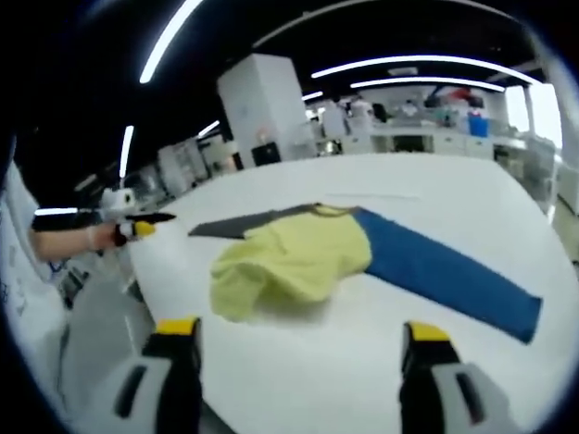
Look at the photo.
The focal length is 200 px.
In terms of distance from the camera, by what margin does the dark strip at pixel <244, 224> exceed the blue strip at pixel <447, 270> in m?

Around 0.359 metres deeper.

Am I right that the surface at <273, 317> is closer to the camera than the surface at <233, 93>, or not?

yep

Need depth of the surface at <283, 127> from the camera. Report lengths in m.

The depth is 2.797 metres.

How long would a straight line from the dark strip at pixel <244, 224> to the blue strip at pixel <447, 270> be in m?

It comes to 0.519 metres.

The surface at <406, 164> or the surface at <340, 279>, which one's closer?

The surface at <340, 279> is the nearer one.

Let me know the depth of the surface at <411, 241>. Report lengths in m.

It's about 0.297 metres away.

